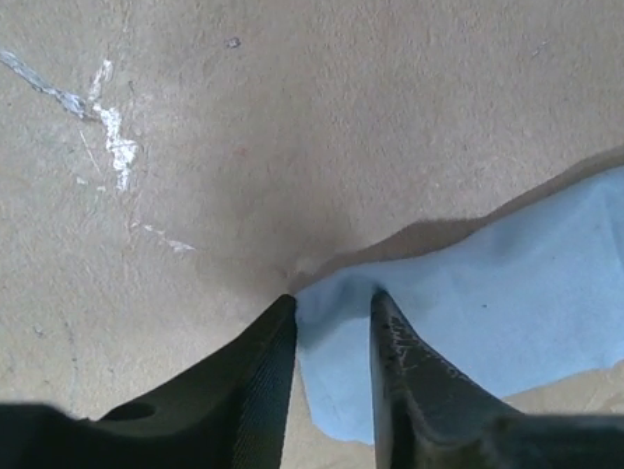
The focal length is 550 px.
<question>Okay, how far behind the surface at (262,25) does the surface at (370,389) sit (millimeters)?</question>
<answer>46 mm</answer>
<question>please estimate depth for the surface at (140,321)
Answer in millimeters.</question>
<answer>152 mm</answer>
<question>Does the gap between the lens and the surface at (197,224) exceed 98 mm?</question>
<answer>yes</answer>
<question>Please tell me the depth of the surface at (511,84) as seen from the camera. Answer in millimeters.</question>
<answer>128 mm</answer>
